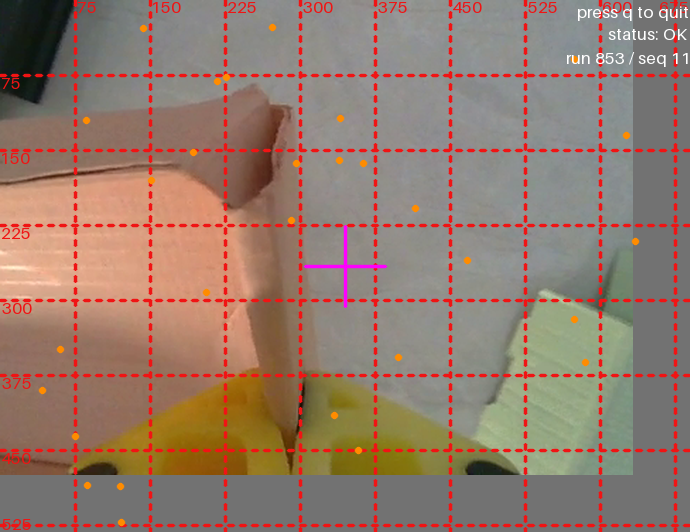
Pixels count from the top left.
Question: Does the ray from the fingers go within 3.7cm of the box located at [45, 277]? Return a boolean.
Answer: false

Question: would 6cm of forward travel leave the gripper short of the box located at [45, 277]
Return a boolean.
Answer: false

